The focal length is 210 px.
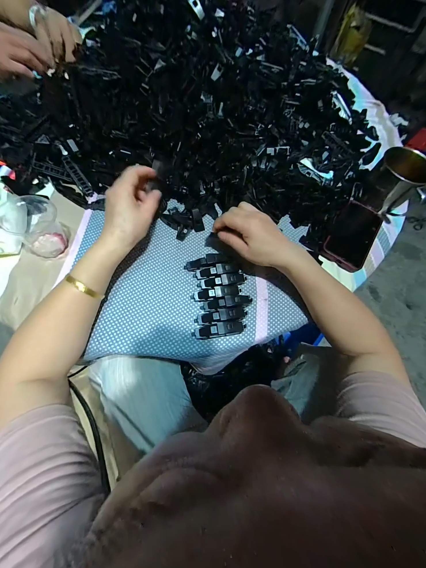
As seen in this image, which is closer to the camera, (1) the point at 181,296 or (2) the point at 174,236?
(1) the point at 181,296

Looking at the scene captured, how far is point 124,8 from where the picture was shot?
388mm

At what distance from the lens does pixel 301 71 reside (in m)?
0.47

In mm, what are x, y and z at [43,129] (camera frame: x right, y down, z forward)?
(-326, -296, 404)

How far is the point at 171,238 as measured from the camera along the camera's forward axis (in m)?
0.38

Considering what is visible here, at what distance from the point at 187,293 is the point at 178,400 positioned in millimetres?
216

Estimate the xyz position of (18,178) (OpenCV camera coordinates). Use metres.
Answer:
(-0.365, -0.198, 0.396)

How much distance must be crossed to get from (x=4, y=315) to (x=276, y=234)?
42.0cm

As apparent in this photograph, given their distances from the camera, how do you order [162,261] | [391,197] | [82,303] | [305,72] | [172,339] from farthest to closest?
1. [305,72]
2. [391,197]
3. [162,261]
4. [172,339]
5. [82,303]

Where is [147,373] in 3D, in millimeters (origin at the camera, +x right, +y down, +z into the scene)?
(-110, 149, 353)

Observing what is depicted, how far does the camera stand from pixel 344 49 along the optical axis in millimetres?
1690

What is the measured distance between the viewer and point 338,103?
487 mm

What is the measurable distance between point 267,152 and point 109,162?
328mm

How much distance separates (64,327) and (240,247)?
0.26 m

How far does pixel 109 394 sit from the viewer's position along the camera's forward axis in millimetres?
341

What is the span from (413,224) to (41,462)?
2.35 metres

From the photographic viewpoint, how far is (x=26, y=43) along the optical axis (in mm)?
444

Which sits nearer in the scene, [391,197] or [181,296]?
[181,296]

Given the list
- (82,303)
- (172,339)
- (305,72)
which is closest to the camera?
(82,303)

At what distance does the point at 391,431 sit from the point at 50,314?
40.9cm

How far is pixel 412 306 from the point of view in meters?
1.18

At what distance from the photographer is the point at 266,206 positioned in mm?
413

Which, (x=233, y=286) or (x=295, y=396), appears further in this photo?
(x=295, y=396)
